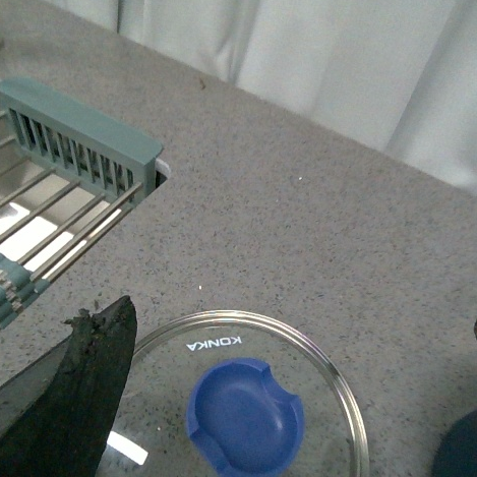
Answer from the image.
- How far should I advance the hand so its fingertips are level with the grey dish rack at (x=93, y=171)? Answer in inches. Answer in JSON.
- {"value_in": 13.4}
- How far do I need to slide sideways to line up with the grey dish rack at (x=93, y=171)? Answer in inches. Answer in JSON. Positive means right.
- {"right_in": -7.8}
